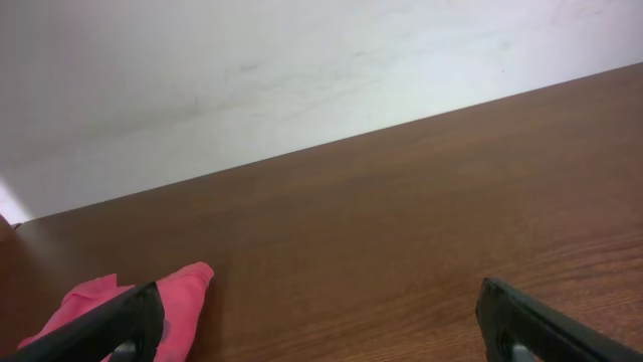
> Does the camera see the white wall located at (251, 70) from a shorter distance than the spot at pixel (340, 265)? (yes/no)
no
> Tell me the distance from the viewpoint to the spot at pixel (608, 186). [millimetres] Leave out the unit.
356
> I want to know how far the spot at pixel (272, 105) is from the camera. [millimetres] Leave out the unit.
582
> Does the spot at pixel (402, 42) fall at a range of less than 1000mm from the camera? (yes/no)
yes
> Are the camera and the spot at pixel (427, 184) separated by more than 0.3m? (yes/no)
yes
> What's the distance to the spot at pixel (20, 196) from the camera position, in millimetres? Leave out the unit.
605
